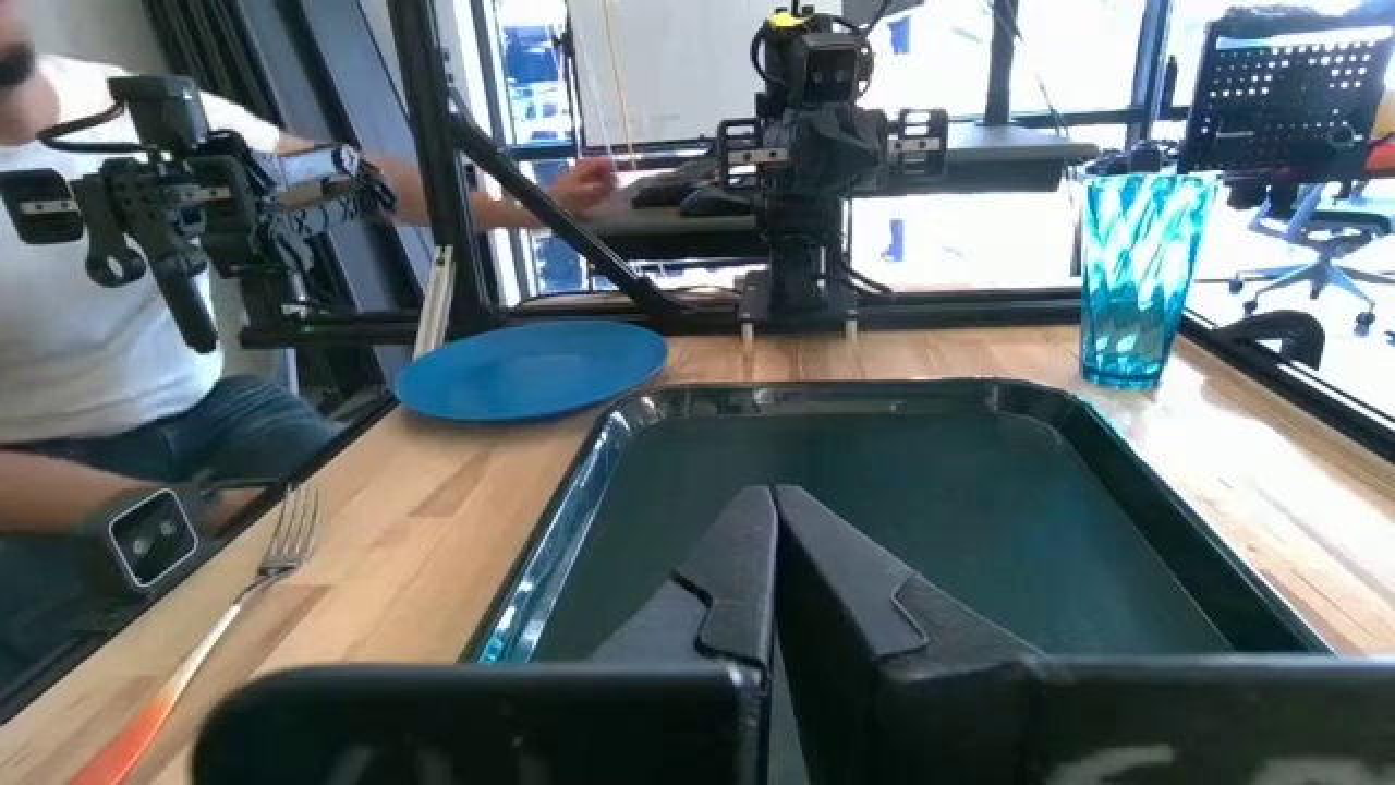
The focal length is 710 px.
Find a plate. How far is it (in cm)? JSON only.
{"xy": [530, 371], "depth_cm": 68.2}
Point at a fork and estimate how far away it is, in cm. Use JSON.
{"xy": [277, 568], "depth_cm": 39.6}
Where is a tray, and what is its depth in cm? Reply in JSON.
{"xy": [981, 472], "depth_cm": 45.7}
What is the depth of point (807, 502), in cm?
9.8
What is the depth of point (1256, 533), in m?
0.384
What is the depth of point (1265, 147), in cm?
209.4
